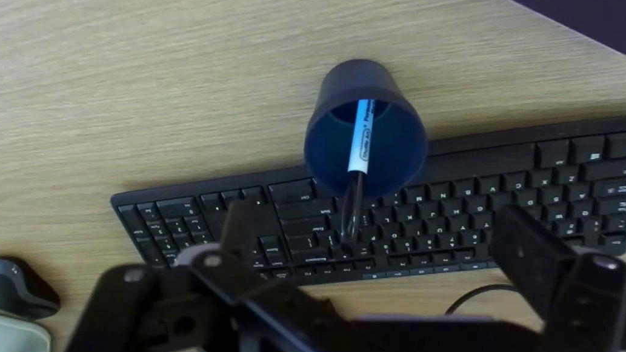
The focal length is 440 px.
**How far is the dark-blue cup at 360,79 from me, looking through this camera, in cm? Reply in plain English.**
Looking through the camera, the dark-blue cup at 360,79 is about 30.3 centimetres away.

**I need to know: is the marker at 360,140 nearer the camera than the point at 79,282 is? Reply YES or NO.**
YES

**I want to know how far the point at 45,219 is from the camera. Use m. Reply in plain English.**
The point at 45,219 lies at roughly 0.451 metres from the camera.

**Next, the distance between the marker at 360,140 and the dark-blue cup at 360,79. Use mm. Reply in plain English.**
The estimated distance from the dark-blue cup at 360,79 to the marker at 360,140 is 46 millimetres.

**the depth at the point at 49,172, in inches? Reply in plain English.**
Measured from the camera, the point at 49,172 is 16.3 inches away.

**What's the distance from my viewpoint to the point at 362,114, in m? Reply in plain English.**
The z-distance from the camera to the point at 362,114 is 0.333 metres.

